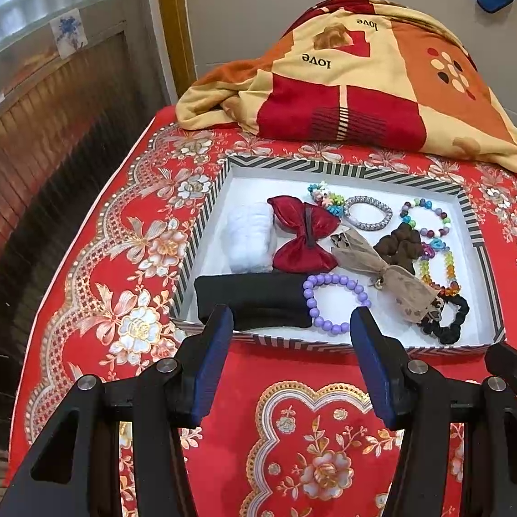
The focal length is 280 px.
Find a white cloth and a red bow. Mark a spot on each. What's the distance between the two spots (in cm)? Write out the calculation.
White cloth: pixel (249, 233), depth ~ 27.4 cm
Red bow: pixel (312, 222), depth ~ 30.8 cm
Difference in the image plane ~ 6.6 cm
Depth difference = 30.8 - 27.4 = 3.4 cm
Straight-line distance = sqrt(difference in the image plane**2 + depth difference**2) = sqrt(6.6**2 + 3.4**2) = 7.4 cm
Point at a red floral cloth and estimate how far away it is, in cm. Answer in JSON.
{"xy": [292, 455], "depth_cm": 19.3}
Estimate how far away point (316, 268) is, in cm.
27.6
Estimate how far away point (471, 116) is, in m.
0.42
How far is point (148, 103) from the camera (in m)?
0.59
